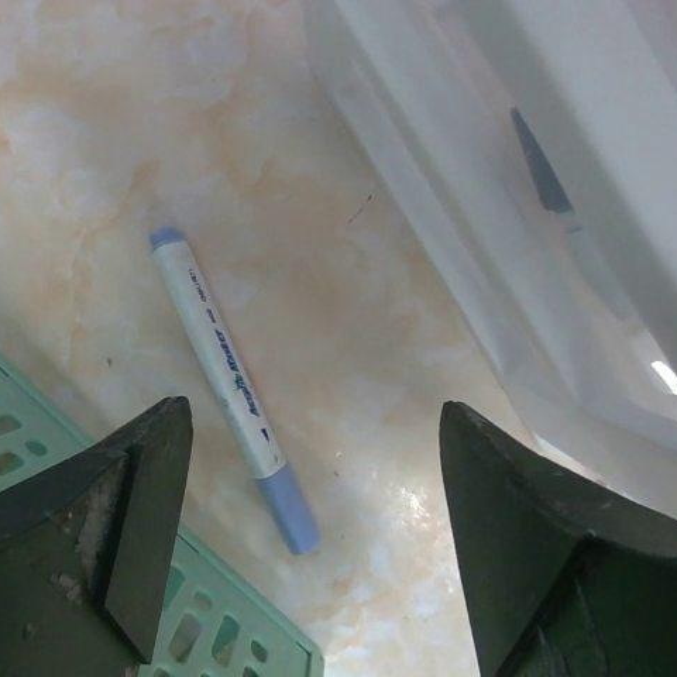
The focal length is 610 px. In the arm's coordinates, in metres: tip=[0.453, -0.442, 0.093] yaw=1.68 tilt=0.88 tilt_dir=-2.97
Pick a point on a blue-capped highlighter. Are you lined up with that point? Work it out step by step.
Blue-capped highlighter: pixel (189, 292)
Going straight down, the gripper lands at: (323, 394)
Gap right in the image ≈ -0.045 m
Gap up in the image ≈ 0.035 m
Image right, in the arm's axes = (cos(yaw), sin(yaw)) = (cos(1.68), sin(1.68)) = (-0.109, 0.994)
Image up, in the arm's axes = (-sin(yaw), cos(yaw)) = (-0.994, -0.109)
Move = gap right × image right + gap up × image up = -0.045 × (-0.109, 0.994) + 0.035 × (-0.994, -0.109) = (-0.030, -0.049) m
New position = tip + move = (0.453, -0.442) + (-0.030, -0.049) = (0.423, -0.491) m
Length of the move = √((-0.030)² + (-0.049)²) = 0.057 m
Lined up (within 0.02 m)? 0.057 ≥ 0.02, so no
